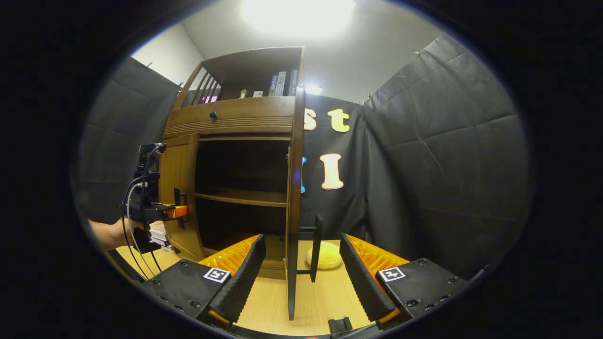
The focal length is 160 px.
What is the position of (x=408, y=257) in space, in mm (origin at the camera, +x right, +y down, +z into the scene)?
(591, 535, 562)

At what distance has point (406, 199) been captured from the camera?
68.6 cm

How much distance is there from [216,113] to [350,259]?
1.924 feet

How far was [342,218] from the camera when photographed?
1.21m

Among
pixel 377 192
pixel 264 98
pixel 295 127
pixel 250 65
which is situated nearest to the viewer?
pixel 295 127

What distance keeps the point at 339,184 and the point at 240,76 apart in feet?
3.84

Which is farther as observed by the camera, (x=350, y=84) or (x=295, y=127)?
(x=350, y=84)

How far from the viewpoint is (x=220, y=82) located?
2.455ft

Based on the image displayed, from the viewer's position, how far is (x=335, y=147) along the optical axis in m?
1.22

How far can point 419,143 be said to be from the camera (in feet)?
1.95

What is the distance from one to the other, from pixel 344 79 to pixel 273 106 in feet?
4.71

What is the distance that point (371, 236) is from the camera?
901 mm

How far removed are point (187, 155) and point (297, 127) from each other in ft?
1.00

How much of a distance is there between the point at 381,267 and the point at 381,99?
4.234ft

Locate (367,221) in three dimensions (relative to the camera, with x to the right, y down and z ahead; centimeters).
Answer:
(48.1, 41.3, 100.1)

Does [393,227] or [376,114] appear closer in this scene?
[393,227]

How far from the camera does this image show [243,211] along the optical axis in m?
0.80

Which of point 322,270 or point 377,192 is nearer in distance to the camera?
point 322,270

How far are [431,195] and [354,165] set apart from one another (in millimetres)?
771

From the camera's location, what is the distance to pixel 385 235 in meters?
0.78

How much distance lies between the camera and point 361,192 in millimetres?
1178

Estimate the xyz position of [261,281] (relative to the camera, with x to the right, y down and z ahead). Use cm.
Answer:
(-16.6, 50.2, 44.6)

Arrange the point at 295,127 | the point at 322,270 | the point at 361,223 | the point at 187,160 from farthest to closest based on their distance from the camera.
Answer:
1. the point at 361,223
2. the point at 322,270
3. the point at 187,160
4. the point at 295,127
